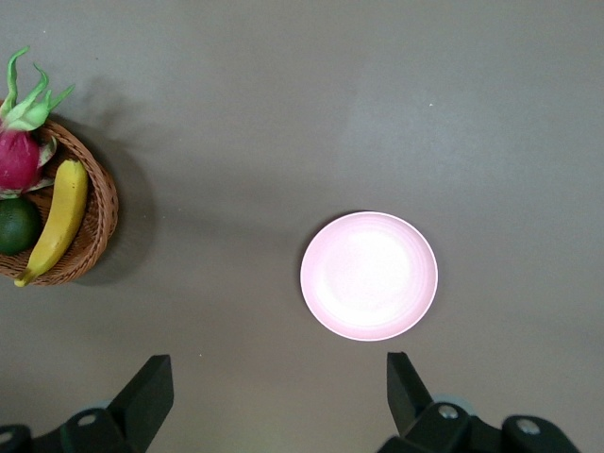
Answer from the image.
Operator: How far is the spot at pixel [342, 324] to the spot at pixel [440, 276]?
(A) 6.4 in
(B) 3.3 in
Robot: A
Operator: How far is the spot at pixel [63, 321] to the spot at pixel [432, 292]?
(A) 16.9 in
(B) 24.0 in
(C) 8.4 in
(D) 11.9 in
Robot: B
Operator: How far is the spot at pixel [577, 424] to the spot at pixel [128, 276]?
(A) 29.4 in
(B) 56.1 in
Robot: A
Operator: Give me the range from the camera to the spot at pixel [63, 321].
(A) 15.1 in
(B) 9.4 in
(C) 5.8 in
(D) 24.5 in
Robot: D
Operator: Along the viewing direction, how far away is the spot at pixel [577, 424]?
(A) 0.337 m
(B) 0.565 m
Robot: B
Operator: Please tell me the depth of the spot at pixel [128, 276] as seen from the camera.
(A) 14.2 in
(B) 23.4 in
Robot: B
